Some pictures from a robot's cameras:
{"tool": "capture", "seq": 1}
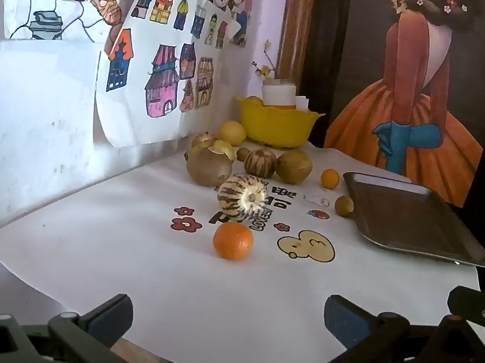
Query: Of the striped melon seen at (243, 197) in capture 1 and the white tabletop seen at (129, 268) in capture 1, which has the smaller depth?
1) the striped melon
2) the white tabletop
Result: 2)
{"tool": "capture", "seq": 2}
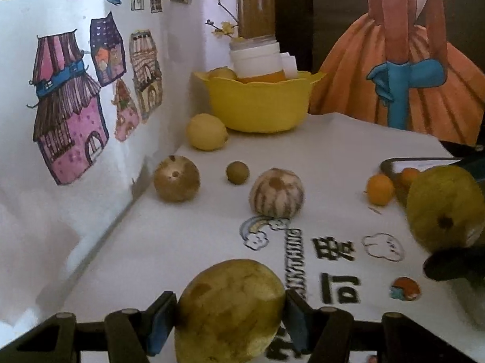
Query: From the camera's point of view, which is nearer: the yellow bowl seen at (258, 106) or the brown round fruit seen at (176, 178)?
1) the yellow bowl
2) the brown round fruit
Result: 2)
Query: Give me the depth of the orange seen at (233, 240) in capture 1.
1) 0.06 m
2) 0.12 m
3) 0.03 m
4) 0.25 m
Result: 4)
